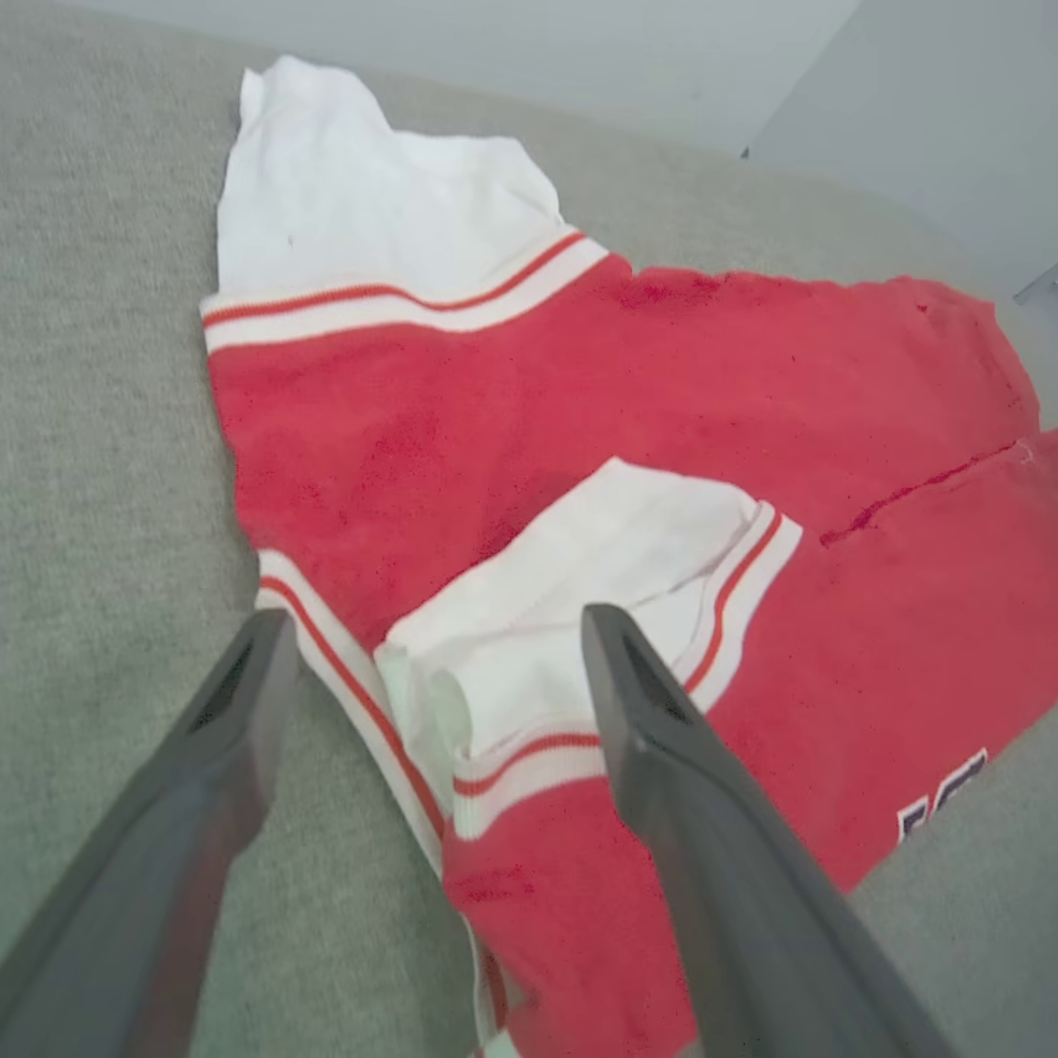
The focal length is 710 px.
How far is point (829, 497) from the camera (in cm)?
27.3
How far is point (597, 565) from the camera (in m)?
0.190
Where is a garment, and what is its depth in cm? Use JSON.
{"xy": [548, 431], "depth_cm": 22.5}
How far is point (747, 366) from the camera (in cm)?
29.3
